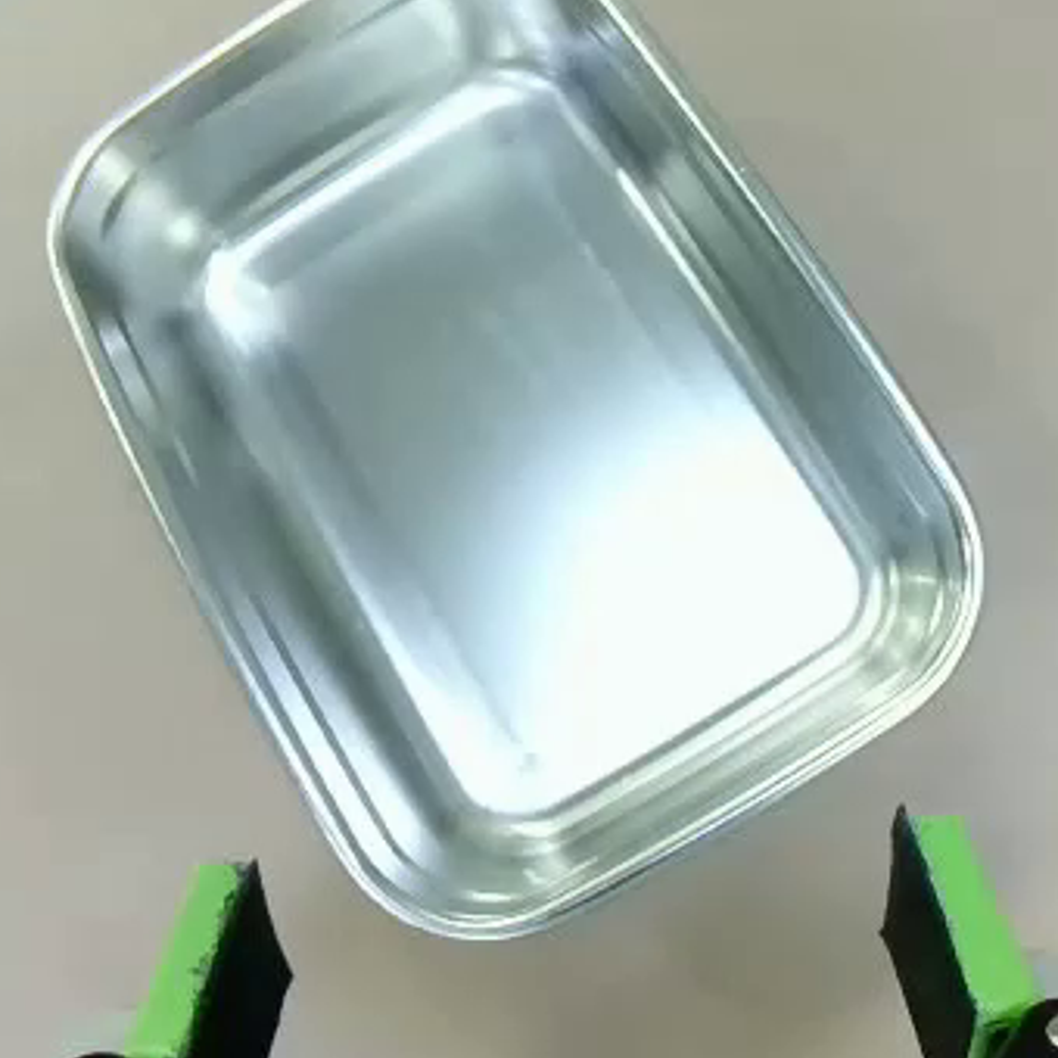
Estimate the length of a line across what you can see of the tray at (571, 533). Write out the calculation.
Physical span ≈ 12.9 cm
Opposite edges: (203, 608), (794, 232)
Span in pixels = √((794 - 203)² + (608 - 232)²) = 700 px
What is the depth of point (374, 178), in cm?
26.9
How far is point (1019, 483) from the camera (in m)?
0.240
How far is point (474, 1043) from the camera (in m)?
0.240
